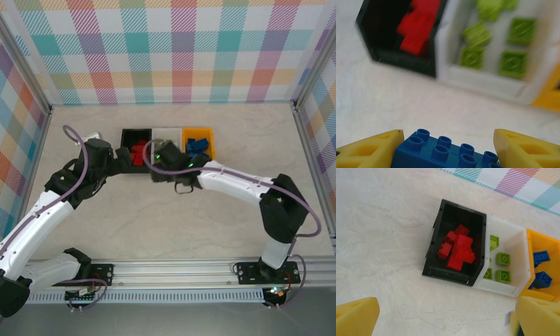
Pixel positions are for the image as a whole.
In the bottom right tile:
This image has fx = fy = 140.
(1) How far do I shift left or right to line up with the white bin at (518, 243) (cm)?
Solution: 19.7 centimetres to the right
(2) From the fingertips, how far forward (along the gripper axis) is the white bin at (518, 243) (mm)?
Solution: about 279 millimetres
